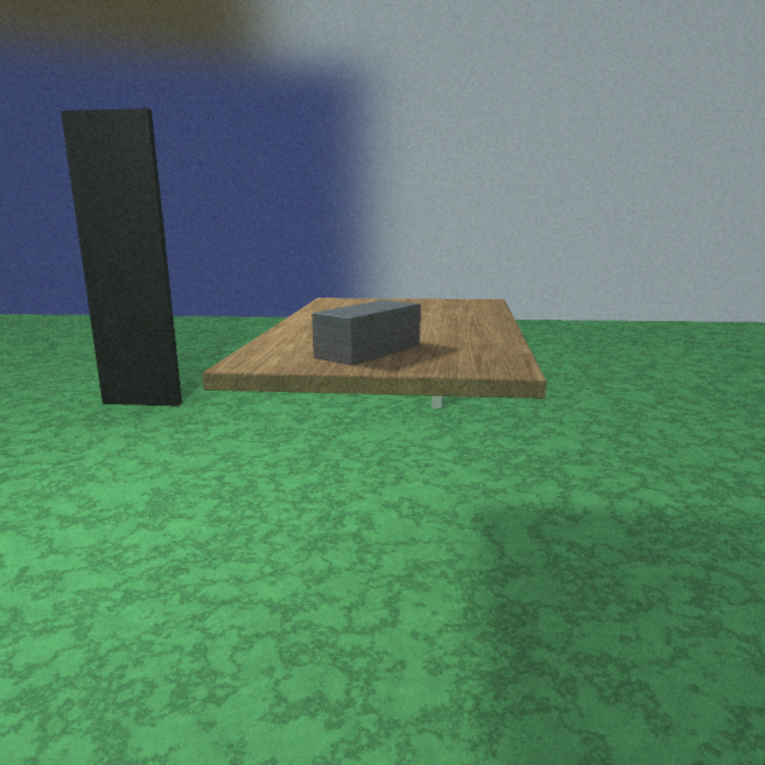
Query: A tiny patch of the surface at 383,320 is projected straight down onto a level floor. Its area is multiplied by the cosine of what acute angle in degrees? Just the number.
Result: 89
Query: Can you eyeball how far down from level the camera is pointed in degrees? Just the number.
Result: 16
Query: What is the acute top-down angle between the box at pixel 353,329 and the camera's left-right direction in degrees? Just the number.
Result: 51
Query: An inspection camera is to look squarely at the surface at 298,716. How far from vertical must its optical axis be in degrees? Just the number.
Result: 0
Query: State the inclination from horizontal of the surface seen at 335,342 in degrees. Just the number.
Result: 90
